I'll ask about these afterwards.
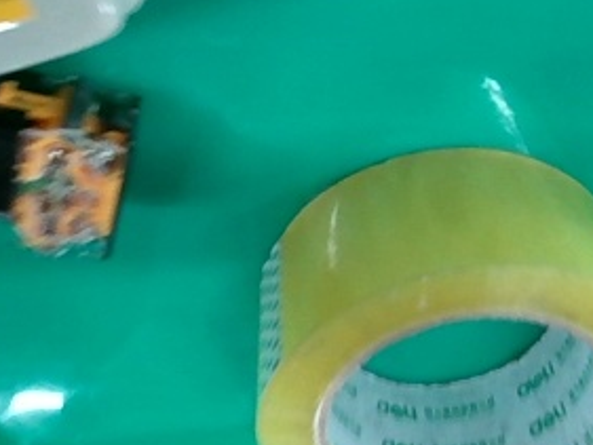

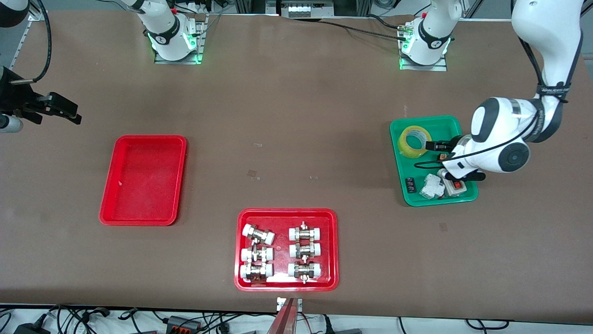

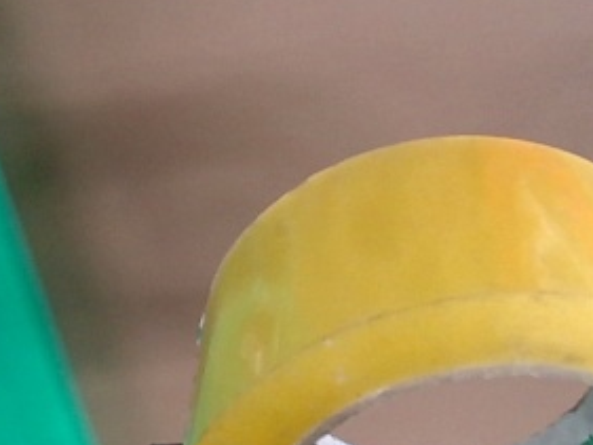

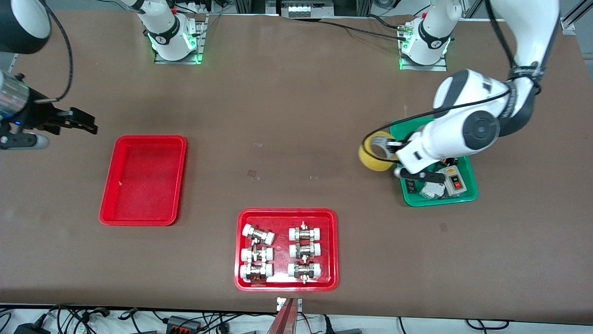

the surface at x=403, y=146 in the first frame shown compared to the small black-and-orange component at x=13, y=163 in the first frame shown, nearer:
the small black-and-orange component at x=13, y=163 in the first frame shown
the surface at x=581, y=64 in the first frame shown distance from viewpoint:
8.0 in
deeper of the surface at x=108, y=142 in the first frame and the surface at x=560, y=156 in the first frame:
the surface at x=560, y=156 in the first frame
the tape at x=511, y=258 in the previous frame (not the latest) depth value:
5.0 in
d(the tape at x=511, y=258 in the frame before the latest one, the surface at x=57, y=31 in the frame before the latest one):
9.5 in
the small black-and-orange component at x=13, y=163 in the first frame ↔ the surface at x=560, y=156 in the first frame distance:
5.5 in
